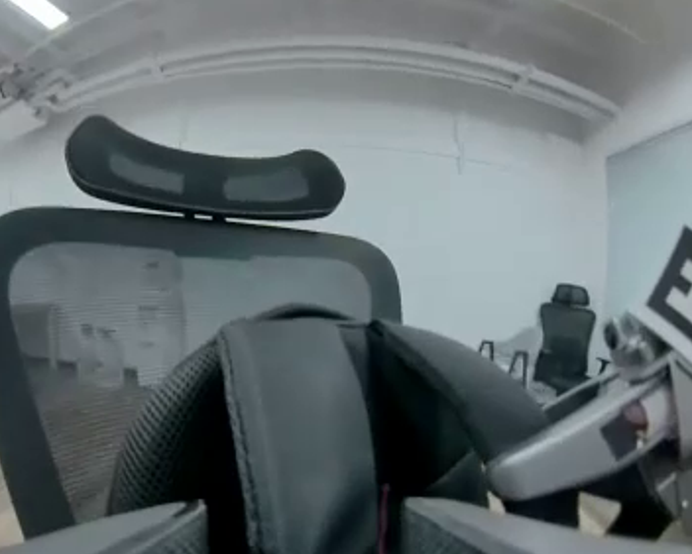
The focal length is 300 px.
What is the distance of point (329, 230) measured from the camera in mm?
2505

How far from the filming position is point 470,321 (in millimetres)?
2491

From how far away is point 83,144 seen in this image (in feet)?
0.815

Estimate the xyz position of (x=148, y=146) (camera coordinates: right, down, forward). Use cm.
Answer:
(-24.9, -18.7, 34.1)

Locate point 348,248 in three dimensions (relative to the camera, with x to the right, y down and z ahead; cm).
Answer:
(0.5, -4.4, 46.9)

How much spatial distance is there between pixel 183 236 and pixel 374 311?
28.7cm

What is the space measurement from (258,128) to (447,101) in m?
1.697

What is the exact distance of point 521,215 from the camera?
257.7 cm

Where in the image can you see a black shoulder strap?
[295,484]

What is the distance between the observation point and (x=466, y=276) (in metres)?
2.515

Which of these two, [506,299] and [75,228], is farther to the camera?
[506,299]

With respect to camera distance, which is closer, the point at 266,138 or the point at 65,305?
the point at 65,305

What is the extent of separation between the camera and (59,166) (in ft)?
8.153

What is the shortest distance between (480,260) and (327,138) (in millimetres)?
1645

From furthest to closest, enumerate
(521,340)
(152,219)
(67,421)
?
1. (521,340)
2. (152,219)
3. (67,421)

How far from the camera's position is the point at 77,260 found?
0.769ft

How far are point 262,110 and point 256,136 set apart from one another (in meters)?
0.266

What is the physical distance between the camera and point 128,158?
304 mm
